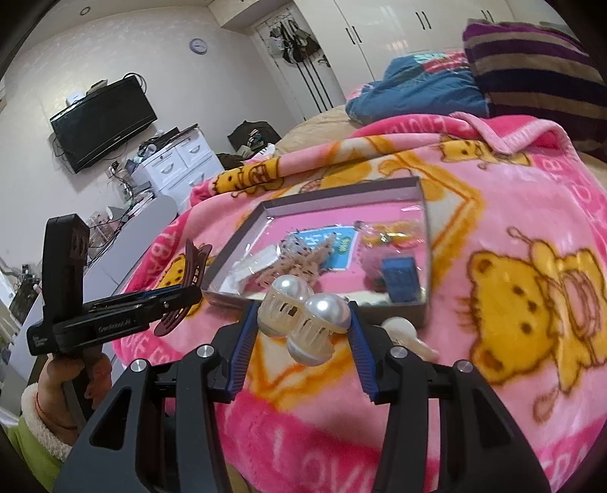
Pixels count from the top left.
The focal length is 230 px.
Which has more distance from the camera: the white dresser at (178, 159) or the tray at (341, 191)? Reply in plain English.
From the camera's viewpoint, the farther of the tray at (341, 191) and the white dresser at (178, 159) is the white dresser.
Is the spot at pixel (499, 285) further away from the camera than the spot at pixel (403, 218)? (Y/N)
N
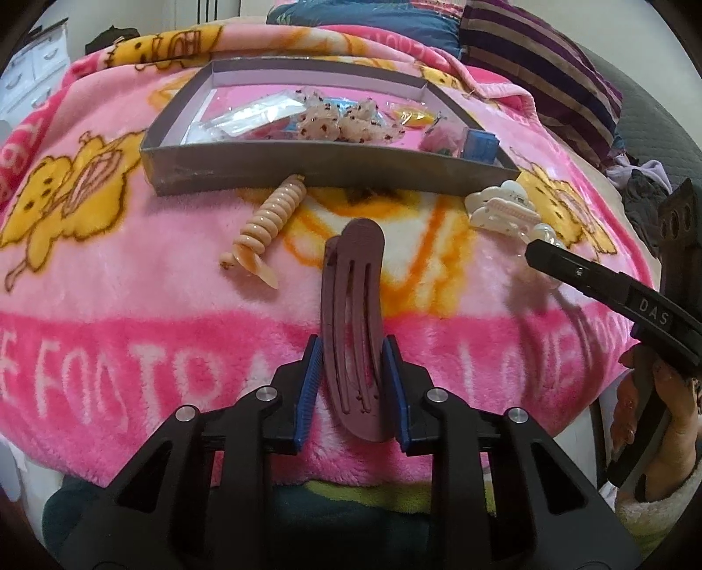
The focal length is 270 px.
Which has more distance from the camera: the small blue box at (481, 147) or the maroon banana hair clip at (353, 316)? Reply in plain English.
From the camera's viewpoint, the farther of the maroon banana hair clip at (353, 316) and the small blue box at (481, 147) is the small blue box.
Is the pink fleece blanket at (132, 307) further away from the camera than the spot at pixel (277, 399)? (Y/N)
Y
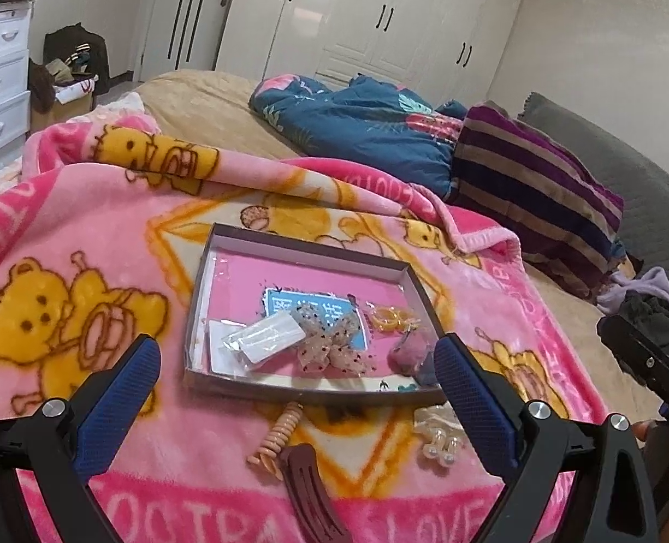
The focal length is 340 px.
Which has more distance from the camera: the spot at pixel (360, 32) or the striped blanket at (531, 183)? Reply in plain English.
From the camera's viewpoint, the farther of the striped blanket at (531, 183) and the spot at pixel (360, 32) is the spot at pixel (360, 32).
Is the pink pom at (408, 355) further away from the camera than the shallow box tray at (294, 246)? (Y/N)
N
